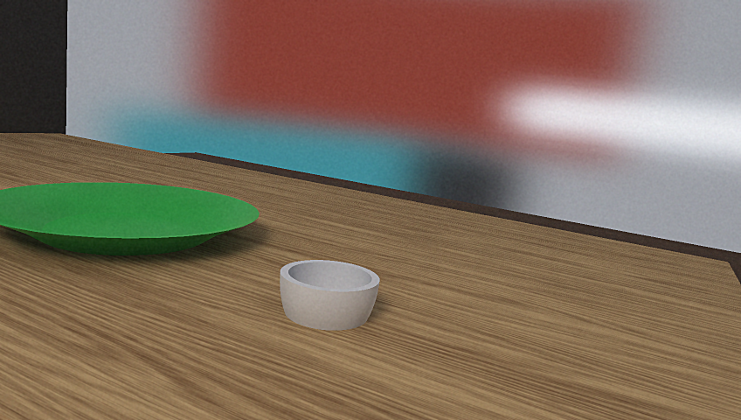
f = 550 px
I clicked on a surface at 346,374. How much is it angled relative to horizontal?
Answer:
0 degrees
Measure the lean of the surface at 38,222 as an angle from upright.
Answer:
67 degrees
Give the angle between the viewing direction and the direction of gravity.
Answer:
79 degrees
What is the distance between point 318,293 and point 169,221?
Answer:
22.3 centimeters
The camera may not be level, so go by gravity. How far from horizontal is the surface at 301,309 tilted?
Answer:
78 degrees
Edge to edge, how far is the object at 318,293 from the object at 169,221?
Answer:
7.4 centimeters
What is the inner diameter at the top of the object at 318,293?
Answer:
4.5 centimeters
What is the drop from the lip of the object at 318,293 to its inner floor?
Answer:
1.8 centimeters
